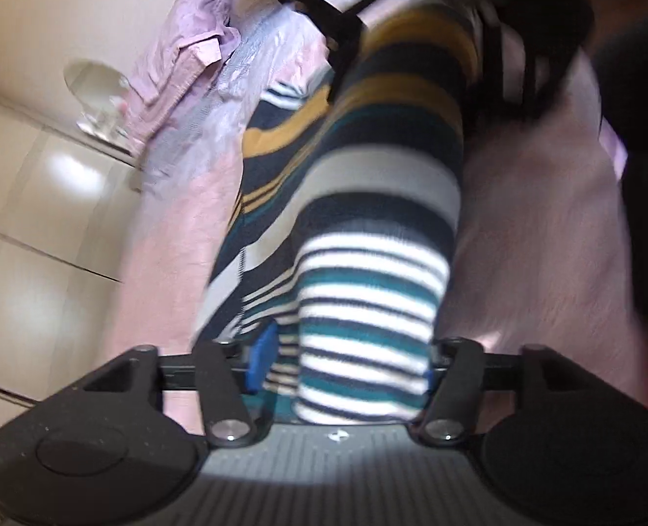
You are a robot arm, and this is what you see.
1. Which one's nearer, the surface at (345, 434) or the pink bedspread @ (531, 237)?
surface at (345, 434)
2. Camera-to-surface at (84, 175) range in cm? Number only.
176.7
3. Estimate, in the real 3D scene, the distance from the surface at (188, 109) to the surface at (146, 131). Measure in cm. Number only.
25.4
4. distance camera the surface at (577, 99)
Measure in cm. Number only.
14.0
